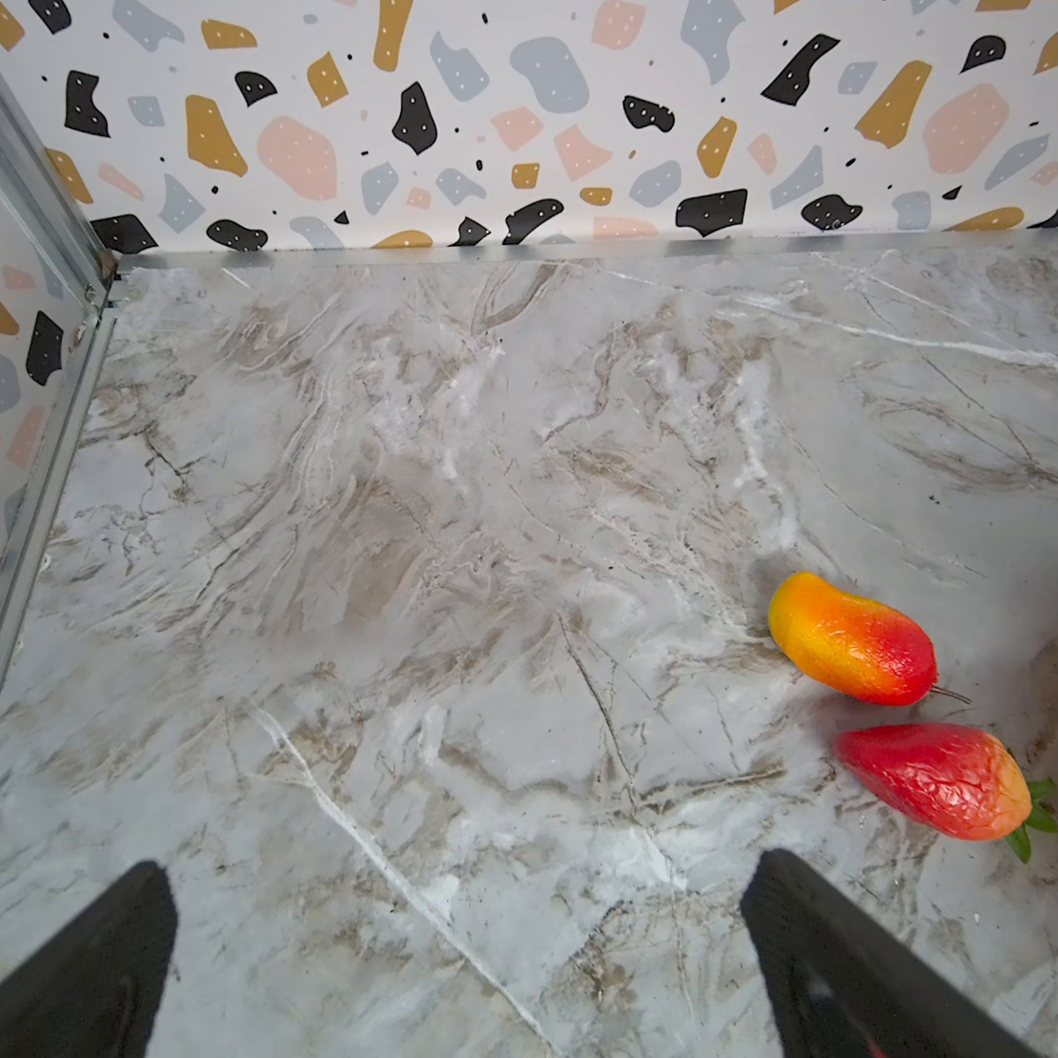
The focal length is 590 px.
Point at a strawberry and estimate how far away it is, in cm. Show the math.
Position in the image: (937, 769)
Edges: (927, 824), (975, 729)
Span in the image = √((975 - 927)² + (824 - 729)²) = 106 px
Real span ≈ 4.6 cm
Depth = focal length × real span / span in the image = 590 × 4.6 / 106 = 25.6 cm
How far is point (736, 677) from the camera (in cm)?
33.5
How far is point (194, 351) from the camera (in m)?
0.45
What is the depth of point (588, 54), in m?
0.40
